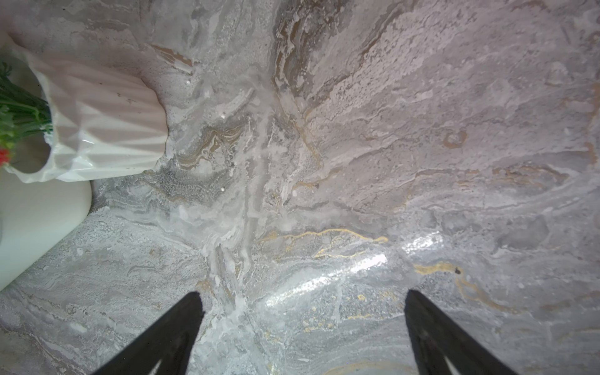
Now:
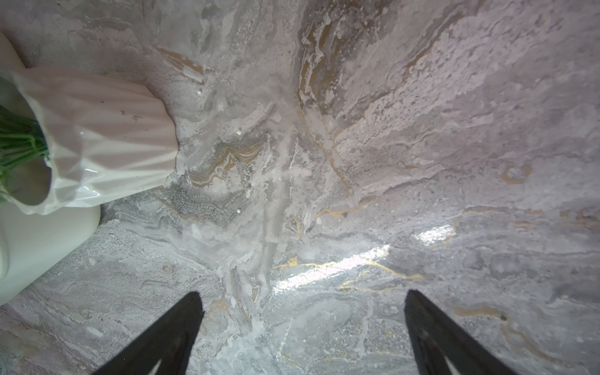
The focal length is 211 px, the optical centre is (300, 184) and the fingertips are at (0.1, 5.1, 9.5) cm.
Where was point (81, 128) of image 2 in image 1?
[81, 103]
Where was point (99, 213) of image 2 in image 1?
[90, 201]
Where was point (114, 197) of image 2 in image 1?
[107, 174]
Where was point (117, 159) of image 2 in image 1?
[112, 134]
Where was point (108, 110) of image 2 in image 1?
[106, 90]
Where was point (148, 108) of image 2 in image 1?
[142, 94]
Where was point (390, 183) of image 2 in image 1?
[354, 155]
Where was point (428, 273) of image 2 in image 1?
[391, 235]
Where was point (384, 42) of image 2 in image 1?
[343, 34]
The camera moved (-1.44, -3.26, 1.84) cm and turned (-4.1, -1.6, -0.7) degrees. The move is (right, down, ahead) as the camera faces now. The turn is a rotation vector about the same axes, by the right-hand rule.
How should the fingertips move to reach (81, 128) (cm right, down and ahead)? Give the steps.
Same point in image 1: (81, 103)
Lens distortion: small
With the camera's turn undone = (81, 103) rotated by (4.1, 1.6, 0.7) degrees = (88, 85)
Shift in y = 85 - 128 = -43 px
Pixels from centre = 85 - 184 = -99 px
Depth = (focal length * move down - pixels from centre * move ahead) / shift = (211 * (-3.26) - (-99) * 1.84) / (-43) = (-687.86 - (-182.16)) / (-43) = -505.7 / (-43) = 11.8 cm
Right of the camera ~ -12.3 cm
Down from the camera ~ -2.9 cm
Offset = (right, down, depth) - fingertips = (-12.3, -2.9, 11.8) - (0.1, 5.1, 9.5) = (-12.4, -8.0, 2.3) cm
Between the fingers? no
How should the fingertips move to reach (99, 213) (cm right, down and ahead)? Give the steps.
Same point in image 1: (90, 201)
Lens distortion: small
With the camera's turn undone = (90, 201) rotated by (4.1, 1.6, 0.7) degrees = (102, 183)
Shift in y = 183 - 213 = -30 px
Pixels from centre = 183 - 184 = -1 px
Depth = (focal length * move down - pixels from centre * move ahead) / shift = (211 * (-3.26) - (-1) * 1.84) / (-30) = (-687.86 - (-1.84)) / (-30) = -686.02 / (-30) = 22.9 cm
Right of the camera ~ -21.9 cm
Down from the camera ~ 3.0 cm
Offset = (right, down, depth) - fingertips = (-21.9, 3.0, 22.9) - (0.1, 5.1, 9.5) = (-22.0, -2.1, 13.4) cm
Between the fingers? no
